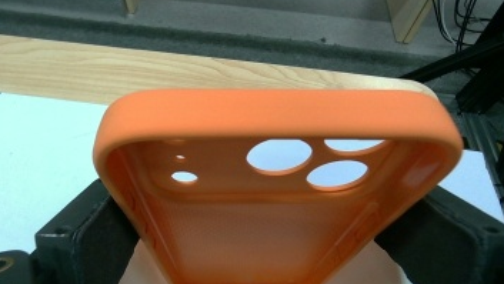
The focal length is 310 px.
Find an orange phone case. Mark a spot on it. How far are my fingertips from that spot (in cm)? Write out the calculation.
Where the fingertips would meet: at (255, 184), depth: about 11.2 cm
Orange phone case: at (250, 231), depth: about 9.9 cm
Forward = object depth - fingertip depth = 9.9 - 11.2 = -1.3 cm
Right of the fingertips: about -0.2 cm
Down from the fingertips: about 1.4 cm
Distance = sqrt(forward^2 + right^2 + down^2) = sqrt((-1.3)^2 + (-0.2)^2 + 1.4^2) = 1.9 cm
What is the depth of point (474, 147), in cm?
102.5
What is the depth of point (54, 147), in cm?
23.7
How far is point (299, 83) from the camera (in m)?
0.306
